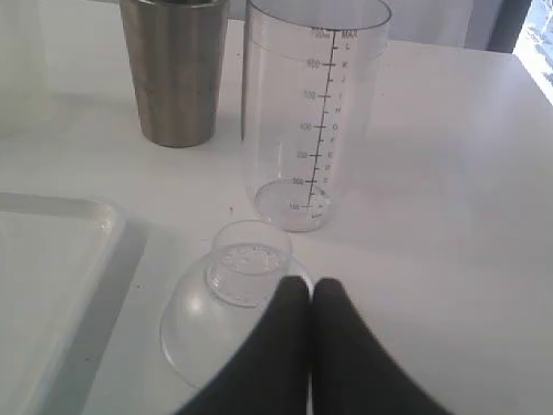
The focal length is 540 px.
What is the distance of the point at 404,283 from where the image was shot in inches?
14.10

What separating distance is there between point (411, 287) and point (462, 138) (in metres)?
0.220

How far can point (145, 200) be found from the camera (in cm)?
40.5

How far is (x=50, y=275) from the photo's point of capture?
13.42 inches

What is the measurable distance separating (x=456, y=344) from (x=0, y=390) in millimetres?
244

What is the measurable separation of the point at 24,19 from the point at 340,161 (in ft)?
0.902

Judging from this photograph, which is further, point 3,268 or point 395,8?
point 395,8

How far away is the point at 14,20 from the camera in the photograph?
42.4 centimetres

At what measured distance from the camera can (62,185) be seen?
41.3 cm

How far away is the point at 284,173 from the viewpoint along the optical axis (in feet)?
1.160

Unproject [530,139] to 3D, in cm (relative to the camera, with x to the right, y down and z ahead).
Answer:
(25.1, -6.7, 52.7)

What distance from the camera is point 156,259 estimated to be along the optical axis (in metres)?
0.358

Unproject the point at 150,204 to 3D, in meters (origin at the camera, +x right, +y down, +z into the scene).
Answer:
(-0.091, -0.003, 0.402)

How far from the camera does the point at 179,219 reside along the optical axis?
1.284 feet

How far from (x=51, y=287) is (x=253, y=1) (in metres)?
0.204

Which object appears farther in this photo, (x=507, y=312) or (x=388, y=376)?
(x=507, y=312)

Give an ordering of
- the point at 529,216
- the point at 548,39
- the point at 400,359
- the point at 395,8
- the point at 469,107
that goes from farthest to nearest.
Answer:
the point at 548,39 → the point at 395,8 → the point at 469,107 → the point at 529,216 → the point at 400,359

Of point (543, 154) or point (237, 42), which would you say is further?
point (237, 42)

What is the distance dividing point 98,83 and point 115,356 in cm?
32.8

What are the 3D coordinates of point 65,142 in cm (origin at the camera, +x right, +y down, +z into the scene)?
(-17.2, -5.4, 45.8)

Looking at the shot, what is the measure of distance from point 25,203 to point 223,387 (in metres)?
0.345

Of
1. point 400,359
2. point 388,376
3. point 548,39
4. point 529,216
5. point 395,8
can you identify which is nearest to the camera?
point 388,376

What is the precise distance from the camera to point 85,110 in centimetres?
50.1
